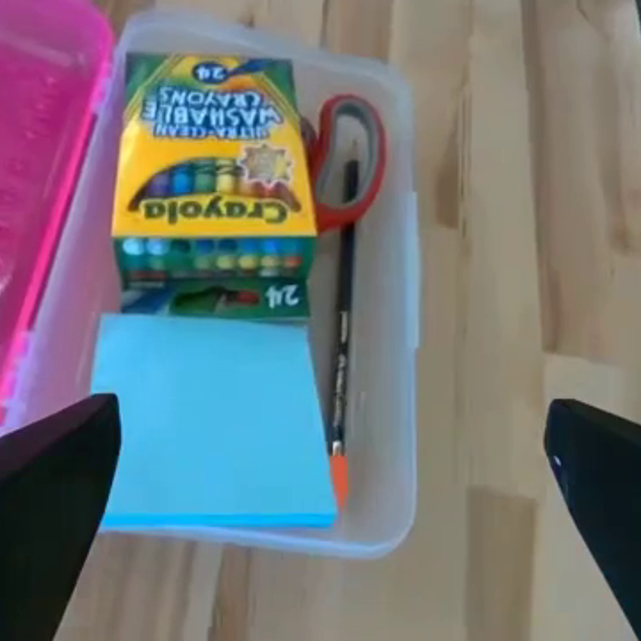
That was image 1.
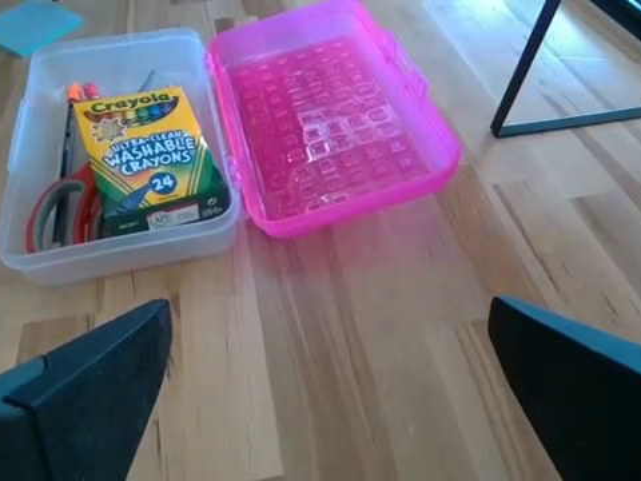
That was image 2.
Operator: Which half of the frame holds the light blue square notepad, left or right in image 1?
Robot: left
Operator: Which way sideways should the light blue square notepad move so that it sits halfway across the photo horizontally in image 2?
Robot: right
